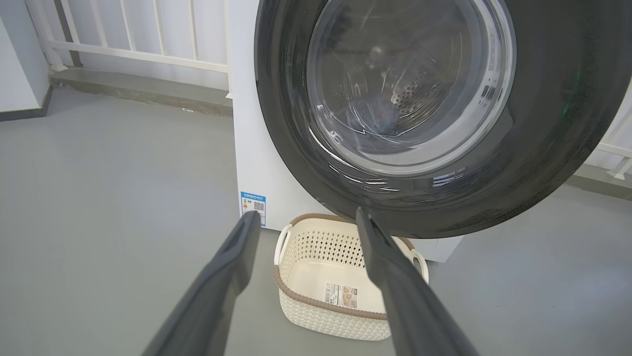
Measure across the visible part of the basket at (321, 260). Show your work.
Actual size ≈ 24.2 cm
Opposite edges: (310, 214), (340, 336)
Size in the image = √((340 - 310)² + (336 - 214)²) = 126 px
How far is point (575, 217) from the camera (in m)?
0.924
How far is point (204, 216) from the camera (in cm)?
68.5
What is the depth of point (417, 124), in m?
0.460
